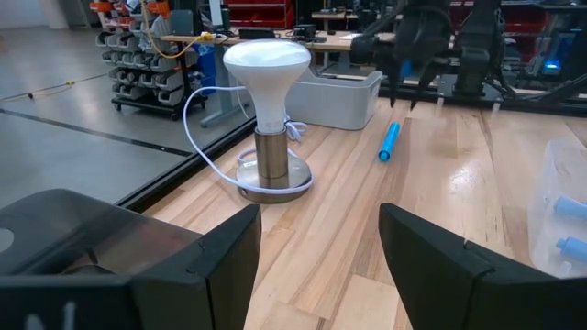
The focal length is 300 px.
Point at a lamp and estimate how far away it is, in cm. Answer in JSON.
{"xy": [268, 63], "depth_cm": 29.2}
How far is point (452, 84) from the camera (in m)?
0.701
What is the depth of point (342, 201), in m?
0.365
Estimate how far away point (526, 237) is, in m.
0.305
